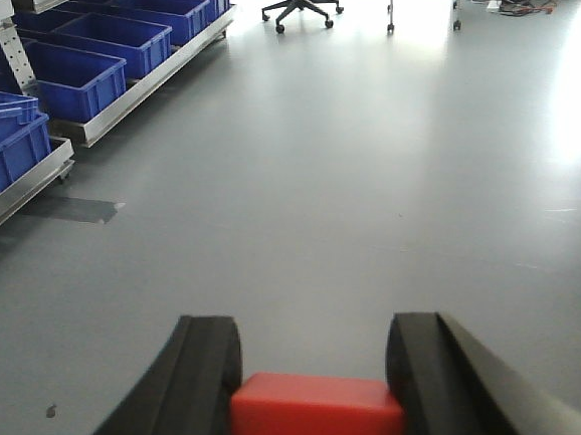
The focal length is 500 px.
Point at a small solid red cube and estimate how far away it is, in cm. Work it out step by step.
Pixel: (295, 422)
Opposite edges: (231, 421), (402, 421)
Span in pixels = 402 - 231 = 171 px
Real span: about 3.3 cm
Depth = focal length * real span / span in pixels = 500 * 3.3 / 171 = 9.6 cm
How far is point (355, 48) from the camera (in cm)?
315.4
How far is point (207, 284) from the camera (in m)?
1.55
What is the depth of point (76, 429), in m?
1.20
